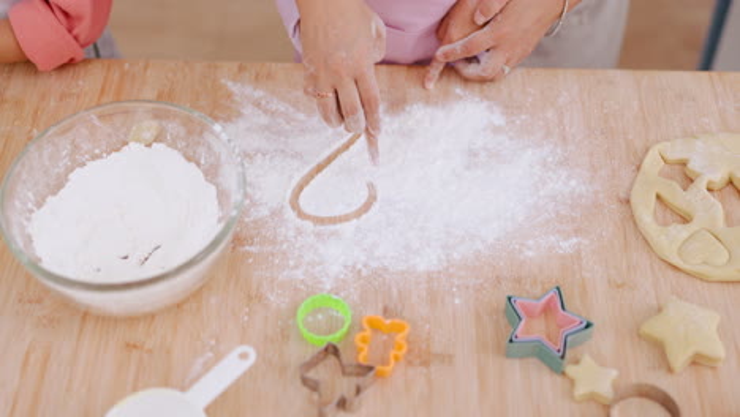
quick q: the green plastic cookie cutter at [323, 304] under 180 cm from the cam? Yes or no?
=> Yes
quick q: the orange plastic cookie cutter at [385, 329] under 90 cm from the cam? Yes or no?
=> No
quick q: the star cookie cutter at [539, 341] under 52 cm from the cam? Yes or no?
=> No
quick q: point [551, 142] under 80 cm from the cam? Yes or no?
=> No
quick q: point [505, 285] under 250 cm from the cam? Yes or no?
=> Yes
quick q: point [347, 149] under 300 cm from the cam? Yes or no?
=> Yes
